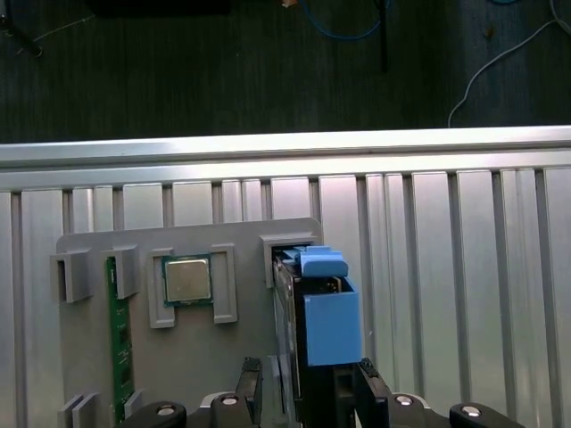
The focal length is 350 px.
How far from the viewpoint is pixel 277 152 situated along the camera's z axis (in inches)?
11.32

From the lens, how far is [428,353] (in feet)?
0.957

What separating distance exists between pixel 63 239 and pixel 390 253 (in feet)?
0.846

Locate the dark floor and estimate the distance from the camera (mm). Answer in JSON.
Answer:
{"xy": [224, 72], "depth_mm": 1088}

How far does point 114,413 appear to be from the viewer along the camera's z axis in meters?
0.240

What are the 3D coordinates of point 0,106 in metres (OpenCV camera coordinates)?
(-0.859, -0.335, 1.050)

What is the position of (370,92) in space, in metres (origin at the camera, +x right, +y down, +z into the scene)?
(0.270, -0.400, 1.120)

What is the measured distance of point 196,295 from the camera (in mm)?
260

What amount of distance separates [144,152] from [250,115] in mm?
854

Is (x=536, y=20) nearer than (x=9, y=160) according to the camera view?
No

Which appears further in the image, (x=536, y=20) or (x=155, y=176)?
(x=536, y=20)

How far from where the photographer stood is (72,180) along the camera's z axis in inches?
10.79

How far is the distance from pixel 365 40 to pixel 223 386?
114.5cm

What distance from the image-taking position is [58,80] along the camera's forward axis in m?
1.060

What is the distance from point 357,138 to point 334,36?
978 millimetres

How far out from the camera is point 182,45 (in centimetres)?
108.2

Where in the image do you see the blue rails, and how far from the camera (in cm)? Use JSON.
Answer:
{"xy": [332, 324], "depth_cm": 12.9}

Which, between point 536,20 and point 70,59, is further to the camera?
point 536,20

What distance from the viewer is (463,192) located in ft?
0.980
